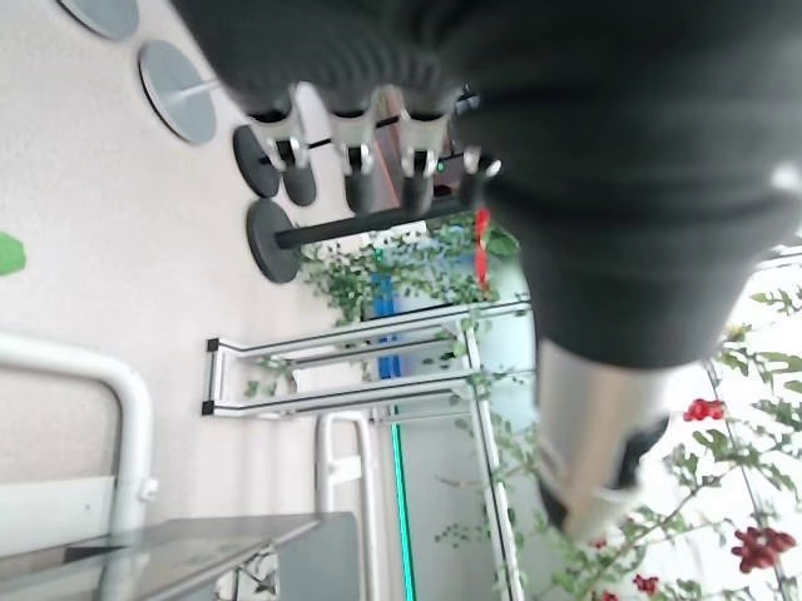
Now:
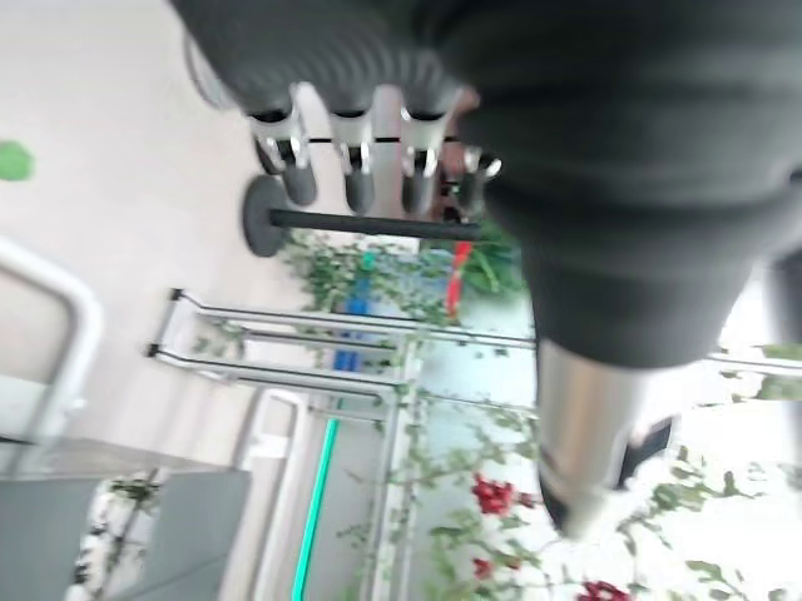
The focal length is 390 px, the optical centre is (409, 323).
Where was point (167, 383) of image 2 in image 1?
[230, 437]
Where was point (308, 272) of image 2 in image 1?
[329, 286]
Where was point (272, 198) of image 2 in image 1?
[274, 221]
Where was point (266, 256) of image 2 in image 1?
[286, 281]
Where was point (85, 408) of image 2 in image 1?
[159, 489]
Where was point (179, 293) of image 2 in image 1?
[217, 343]
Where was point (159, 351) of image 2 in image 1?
[214, 406]
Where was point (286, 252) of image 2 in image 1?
[303, 272]
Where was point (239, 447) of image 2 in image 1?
[317, 480]
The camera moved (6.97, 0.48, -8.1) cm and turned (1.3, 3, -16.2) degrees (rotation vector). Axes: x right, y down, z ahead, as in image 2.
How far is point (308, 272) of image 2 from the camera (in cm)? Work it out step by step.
In image 1: (329, 286)
Lens distortion: small
Without the rotation = (329, 286) rotated by (-1.3, -3, 16.2) degrees = (320, 271)
Parallax in x = 320 - 308 = 12 px
Pixels from centre = 320 - 409 = -89 px
Depth = (focal length * move right - pixels from centre * move ahead) / parallax = (390 * 6.97 - (-89) * (-8.1)) / 12 = (2718.3 - 720.9) / 12 = 1997.4 / 12 = 166.5 cm
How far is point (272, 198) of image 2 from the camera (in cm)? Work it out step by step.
In image 1: (274, 221)
Lens distortion: small
Without the rotation = (274, 221) rotated by (-1.3, -3, 16.2) degrees = (285, 192)
Parallax in x = 285 - 272 = 13 px
Pixels from centre = 285 - 409 = -124 px
Depth = (focal length * move right - pixels from centre * move ahead) / parallax = (390 * 6.97 - (-124) * (-8.1)) / 13 = (2718.3 - 1004.4) / 13 = 1713.9 / 13 = 131.8 cm
